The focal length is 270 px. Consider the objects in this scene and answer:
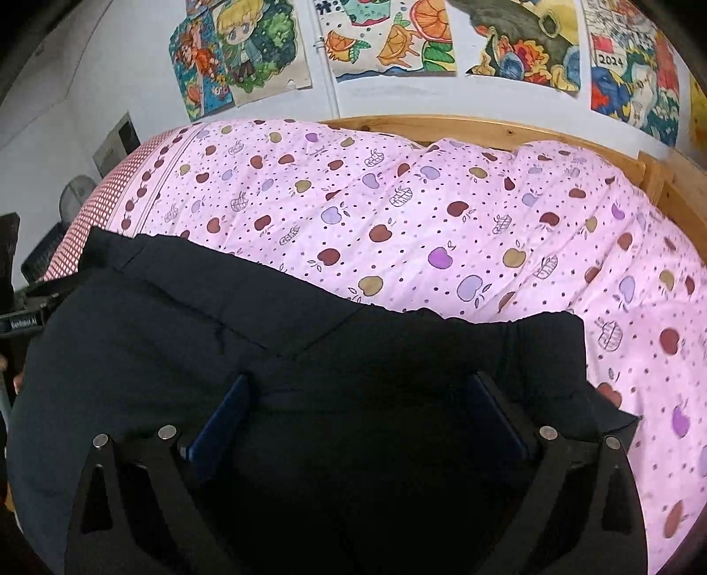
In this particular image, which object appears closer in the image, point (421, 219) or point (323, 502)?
point (323, 502)

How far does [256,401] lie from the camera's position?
0.105 meters

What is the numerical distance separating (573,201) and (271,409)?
272 millimetres

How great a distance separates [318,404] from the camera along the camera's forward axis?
10.5 cm

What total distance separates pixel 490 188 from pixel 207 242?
295 mm

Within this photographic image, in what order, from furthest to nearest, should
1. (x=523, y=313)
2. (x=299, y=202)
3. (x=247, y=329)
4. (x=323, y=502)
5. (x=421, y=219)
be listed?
1. (x=299, y=202)
2. (x=421, y=219)
3. (x=523, y=313)
4. (x=247, y=329)
5. (x=323, y=502)

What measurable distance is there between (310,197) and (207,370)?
207mm

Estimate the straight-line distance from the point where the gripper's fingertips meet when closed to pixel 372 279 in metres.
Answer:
0.091

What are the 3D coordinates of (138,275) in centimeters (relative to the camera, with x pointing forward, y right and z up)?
(14.0, -14.6, 1.6)

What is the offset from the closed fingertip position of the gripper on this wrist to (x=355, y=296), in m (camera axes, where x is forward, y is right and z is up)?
(0.071, -0.001, 0.039)

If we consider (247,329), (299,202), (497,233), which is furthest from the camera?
(299,202)

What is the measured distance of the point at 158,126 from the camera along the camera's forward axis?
2.297 ft

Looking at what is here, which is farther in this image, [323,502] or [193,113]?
[193,113]

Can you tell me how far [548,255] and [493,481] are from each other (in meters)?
0.163

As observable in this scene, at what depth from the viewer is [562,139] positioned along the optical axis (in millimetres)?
314

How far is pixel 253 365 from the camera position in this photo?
0.116 meters

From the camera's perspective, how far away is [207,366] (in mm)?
114

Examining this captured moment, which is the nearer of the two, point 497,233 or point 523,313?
point 523,313

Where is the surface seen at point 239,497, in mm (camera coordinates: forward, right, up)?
(71, -41, -70)

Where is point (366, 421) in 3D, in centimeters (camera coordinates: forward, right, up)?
(10.1, 0.5, -4.8)

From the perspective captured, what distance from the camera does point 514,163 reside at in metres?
0.241

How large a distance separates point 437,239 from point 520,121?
1.355ft

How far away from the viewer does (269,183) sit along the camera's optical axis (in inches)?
11.20

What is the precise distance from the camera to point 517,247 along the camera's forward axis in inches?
7.10

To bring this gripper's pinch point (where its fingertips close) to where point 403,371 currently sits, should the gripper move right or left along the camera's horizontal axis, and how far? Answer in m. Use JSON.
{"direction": "right", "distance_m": 0.019}

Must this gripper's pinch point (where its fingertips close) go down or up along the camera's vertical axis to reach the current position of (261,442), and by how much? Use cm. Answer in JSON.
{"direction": "down", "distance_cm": 1.9}

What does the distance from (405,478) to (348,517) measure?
25 millimetres
